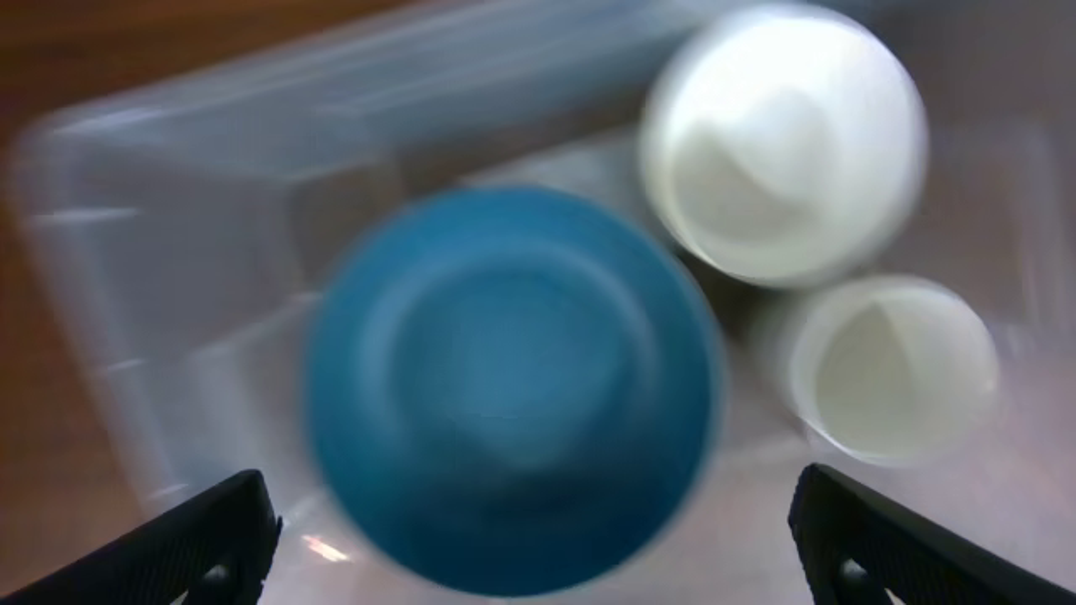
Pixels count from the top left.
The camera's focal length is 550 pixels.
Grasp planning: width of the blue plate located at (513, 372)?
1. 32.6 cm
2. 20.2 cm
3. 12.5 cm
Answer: 2.
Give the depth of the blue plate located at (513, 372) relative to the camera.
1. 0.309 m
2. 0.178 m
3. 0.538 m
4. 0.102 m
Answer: 1.
